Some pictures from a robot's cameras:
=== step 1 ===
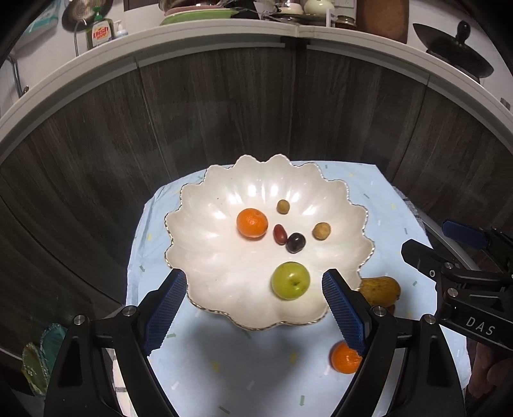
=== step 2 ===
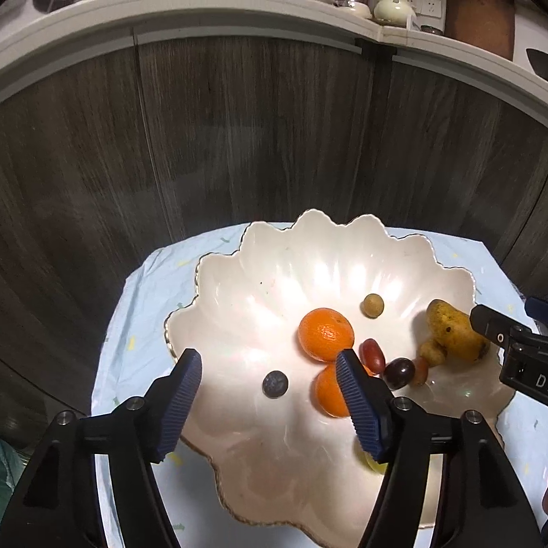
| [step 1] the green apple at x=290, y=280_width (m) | 0.048 |
